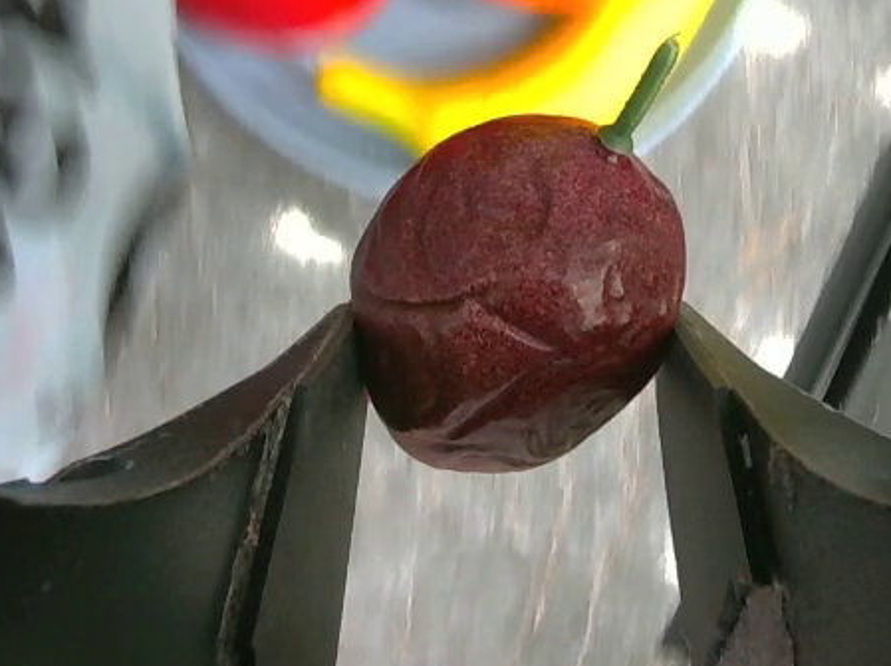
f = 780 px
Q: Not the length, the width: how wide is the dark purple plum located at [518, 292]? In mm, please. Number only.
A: 63
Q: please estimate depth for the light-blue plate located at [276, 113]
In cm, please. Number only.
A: 23.3
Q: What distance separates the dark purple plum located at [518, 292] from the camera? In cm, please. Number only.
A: 12.0
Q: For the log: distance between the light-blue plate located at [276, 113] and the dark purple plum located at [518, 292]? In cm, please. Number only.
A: 14.2
